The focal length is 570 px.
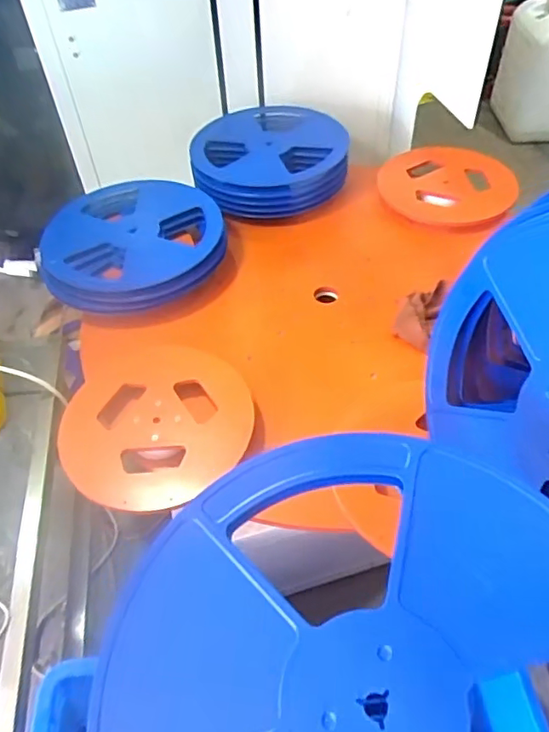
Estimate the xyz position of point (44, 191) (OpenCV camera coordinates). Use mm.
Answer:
(-835, -636, 2036)

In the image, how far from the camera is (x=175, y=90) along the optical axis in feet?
4.36

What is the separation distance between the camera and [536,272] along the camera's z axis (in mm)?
456

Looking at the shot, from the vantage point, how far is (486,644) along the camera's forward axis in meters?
0.33

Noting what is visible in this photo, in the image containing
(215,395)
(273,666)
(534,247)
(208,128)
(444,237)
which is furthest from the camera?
(208,128)

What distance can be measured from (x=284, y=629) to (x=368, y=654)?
0.05 meters

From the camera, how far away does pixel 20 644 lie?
0.73m

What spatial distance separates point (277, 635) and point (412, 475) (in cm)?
13.3

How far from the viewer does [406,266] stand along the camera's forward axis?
3.594ft

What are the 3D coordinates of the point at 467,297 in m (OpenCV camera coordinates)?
(0.176, -0.063, 0.522)

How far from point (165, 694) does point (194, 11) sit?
4.082 feet

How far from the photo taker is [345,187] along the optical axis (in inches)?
46.39

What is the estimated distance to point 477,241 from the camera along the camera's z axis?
3.595 feet

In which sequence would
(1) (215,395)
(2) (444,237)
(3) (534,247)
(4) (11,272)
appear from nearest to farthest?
(3) (534,247), (1) (215,395), (2) (444,237), (4) (11,272)

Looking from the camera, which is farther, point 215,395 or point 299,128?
point 299,128

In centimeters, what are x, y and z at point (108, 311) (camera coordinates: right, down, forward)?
(-29.3, -9.7, 99.2)

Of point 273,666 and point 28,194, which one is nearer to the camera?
point 273,666

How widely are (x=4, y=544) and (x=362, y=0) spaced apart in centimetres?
121.8

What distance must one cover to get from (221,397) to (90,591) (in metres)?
0.61

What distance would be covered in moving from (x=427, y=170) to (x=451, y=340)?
778mm

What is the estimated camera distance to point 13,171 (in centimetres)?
191.4

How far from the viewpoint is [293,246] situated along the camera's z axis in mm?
1097
